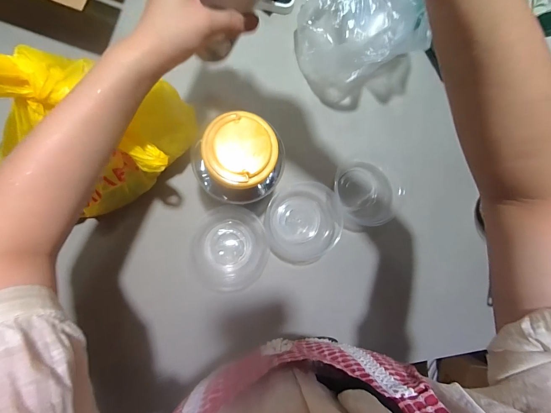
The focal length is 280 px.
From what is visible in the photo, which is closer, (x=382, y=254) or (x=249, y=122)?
(x=249, y=122)

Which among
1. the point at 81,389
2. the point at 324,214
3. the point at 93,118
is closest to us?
the point at 81,389

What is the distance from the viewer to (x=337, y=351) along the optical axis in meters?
0.30

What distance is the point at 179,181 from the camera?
51.7cm

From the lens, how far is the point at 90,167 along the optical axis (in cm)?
27.8

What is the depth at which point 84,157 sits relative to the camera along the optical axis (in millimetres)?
269

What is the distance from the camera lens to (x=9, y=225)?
23.5 centimetres

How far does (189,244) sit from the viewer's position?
52.1cm

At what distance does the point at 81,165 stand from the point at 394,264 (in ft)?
1.79

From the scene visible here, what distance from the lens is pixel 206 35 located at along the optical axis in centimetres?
28.4

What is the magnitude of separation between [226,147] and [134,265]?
0.982ft

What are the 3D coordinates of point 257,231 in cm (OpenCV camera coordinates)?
(-3.4, 4.7, 53.2)

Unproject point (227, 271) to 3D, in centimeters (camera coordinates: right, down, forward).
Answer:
(-8.9, 12.0, 52.2)

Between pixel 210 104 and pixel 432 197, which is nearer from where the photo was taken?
pixel 210 104

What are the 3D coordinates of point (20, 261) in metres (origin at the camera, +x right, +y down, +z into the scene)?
(-0.214, 0.046, 0.237)

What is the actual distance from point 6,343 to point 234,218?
0.37 metres

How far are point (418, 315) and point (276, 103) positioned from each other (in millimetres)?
544

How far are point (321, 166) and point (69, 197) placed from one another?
0.41m

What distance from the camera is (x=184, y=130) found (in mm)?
449

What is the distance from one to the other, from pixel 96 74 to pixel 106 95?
0.02 metres

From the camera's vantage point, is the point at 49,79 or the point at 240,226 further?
the point at 240,226

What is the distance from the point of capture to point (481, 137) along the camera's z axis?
0.776 ft

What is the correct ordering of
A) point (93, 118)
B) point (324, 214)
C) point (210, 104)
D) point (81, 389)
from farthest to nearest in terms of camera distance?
point (324, 214) → point (210, 104) → point (93, 118) → point (81, 389)
